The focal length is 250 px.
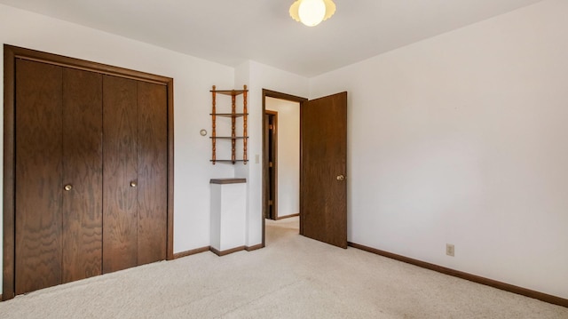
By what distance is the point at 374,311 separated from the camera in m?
1.88

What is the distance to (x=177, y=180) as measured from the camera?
296 cm

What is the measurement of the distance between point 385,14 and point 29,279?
380 cm

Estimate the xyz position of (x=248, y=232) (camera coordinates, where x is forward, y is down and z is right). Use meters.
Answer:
(3.22, 0.92, -0.46)

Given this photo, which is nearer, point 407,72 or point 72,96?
point 72,96

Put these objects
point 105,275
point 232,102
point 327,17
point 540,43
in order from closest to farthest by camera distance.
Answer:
point 327,17 < point 540,43 < point 105,275 < point 232,102

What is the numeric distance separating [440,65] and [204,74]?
2.67 metres

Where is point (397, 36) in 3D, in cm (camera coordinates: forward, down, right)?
(263, -127, 117)

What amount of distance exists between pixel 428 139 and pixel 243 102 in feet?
7.15

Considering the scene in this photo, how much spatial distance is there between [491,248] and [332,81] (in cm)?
262

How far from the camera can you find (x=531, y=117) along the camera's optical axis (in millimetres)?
2094

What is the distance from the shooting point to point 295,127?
17.1 ft

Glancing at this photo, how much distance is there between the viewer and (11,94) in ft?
6.85

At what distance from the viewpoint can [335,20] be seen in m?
2.31

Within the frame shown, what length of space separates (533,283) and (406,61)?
2.35m

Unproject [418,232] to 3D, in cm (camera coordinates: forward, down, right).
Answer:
(274, 78, 145)

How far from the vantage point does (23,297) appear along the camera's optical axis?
2090 millimetres

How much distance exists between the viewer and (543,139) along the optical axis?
2041mm

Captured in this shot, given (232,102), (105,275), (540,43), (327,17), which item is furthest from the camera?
(232,102)

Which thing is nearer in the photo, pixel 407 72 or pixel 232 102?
pixel 407 72

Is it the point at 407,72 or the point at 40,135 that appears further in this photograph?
the point at 407,72

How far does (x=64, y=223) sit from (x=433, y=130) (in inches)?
145

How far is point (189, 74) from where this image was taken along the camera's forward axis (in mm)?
3070
